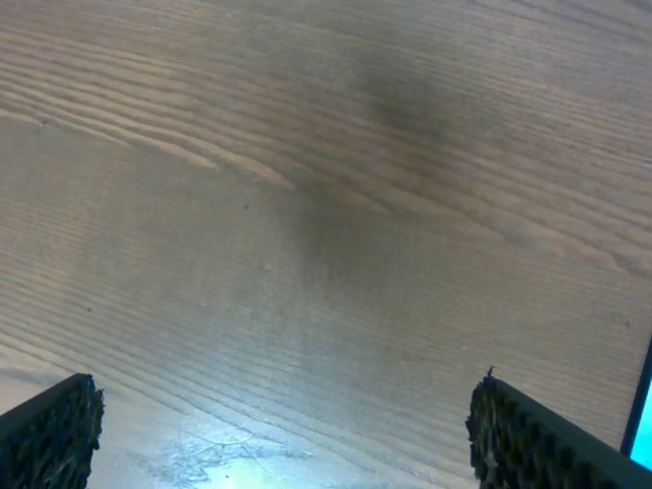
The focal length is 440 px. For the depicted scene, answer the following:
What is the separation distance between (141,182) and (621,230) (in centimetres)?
36.5

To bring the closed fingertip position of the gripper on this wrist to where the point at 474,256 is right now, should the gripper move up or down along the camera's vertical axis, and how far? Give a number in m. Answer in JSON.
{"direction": "up", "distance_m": 0.025}

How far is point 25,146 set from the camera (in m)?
0.340

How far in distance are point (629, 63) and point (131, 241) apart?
42.0cm

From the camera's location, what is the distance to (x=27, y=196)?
33.2 cm

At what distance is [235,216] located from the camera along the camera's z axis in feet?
1.097

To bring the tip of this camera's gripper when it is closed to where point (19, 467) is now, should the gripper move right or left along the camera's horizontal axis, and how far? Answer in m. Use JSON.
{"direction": "left", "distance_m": 0.040}

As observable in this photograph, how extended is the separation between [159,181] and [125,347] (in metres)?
0.129

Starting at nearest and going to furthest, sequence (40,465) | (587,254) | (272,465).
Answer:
1. (40,465)
2. (272,465)
3. (587,254)

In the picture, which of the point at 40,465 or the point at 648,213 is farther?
the point at 648,213

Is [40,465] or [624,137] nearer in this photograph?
[40,465]

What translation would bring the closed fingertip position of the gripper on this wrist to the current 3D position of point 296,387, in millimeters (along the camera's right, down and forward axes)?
(-12, 68, 217)

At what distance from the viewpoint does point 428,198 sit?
343 mm

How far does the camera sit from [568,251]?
0.339 m

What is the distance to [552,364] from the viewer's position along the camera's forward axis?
322mm

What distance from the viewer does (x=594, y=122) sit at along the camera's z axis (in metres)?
0.361

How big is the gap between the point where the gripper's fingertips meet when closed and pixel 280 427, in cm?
23.3

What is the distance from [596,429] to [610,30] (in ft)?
1.023

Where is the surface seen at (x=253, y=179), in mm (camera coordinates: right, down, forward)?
(-57, -50, 341)

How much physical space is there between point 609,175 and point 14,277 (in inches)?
18.20

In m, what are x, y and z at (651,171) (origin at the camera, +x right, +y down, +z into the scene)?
(0.245, -0.055, 0.354)

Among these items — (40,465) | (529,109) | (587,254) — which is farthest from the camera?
(529,109)

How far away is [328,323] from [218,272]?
90mm

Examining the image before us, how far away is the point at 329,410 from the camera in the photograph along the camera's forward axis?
0.310 metres

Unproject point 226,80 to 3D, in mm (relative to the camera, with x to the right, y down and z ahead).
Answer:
(-83, -135, 358)

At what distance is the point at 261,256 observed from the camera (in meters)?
0.329
